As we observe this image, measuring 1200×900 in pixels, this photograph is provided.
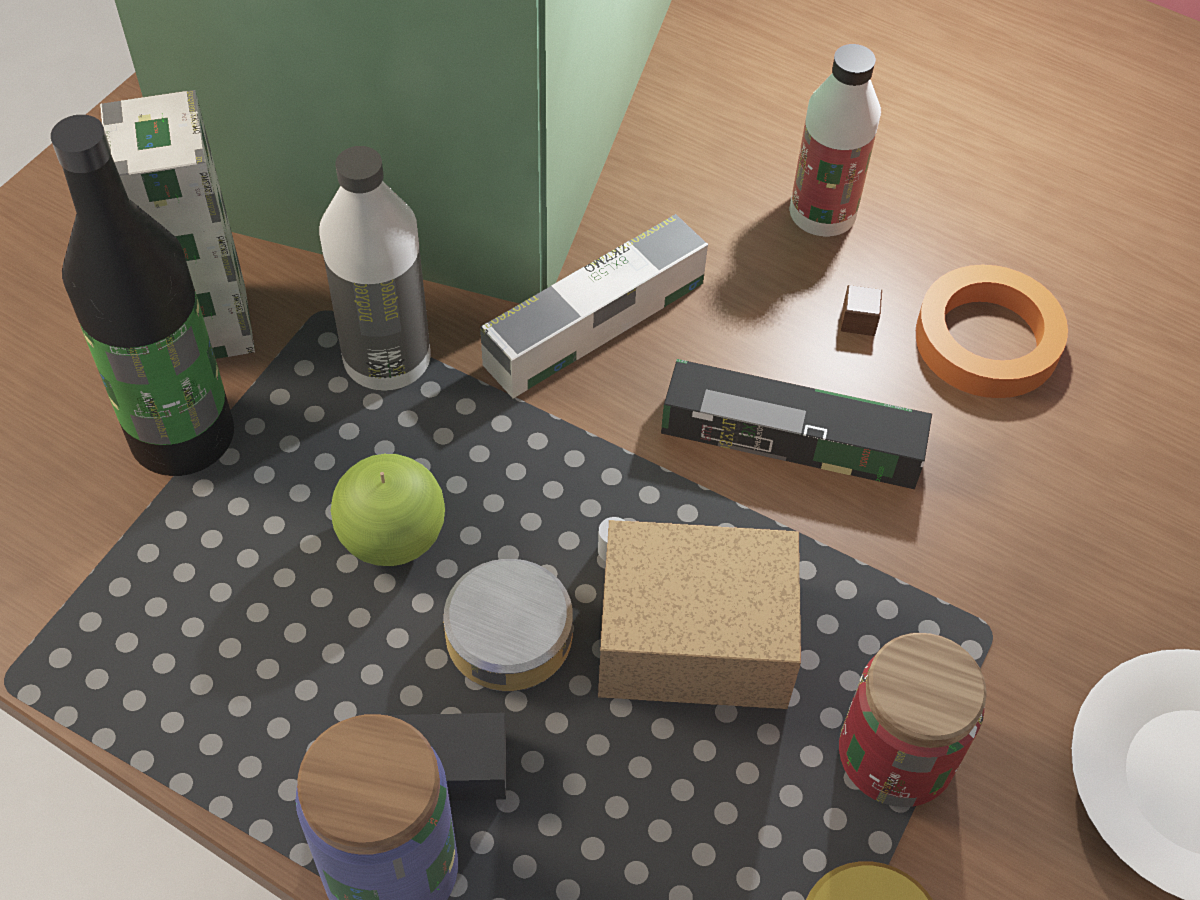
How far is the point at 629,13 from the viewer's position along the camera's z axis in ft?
4.09

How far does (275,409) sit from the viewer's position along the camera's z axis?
1157 mm

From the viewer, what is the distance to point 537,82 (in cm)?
102.4

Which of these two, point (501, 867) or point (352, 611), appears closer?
point (501, 867)

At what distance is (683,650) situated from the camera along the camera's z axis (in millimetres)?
977

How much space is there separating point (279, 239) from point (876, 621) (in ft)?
1.82

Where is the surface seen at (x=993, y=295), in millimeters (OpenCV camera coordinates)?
(307, -121, 1224)

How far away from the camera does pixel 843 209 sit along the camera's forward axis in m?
1.24

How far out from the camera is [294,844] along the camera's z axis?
0.97m

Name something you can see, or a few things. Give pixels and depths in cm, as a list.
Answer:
- jar [912,719]: 91.6 cm

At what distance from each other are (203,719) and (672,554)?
32.3cm

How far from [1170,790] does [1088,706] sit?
71mm

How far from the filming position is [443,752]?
975 mm

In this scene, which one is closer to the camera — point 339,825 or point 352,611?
point 339,825

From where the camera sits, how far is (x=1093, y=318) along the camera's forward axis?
122.5cm

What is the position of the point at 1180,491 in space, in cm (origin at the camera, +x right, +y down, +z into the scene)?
(42.1, 3.0, 113.7)

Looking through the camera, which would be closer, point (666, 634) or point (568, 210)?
point (666, 634)

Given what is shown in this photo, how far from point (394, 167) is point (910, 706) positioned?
0.53m
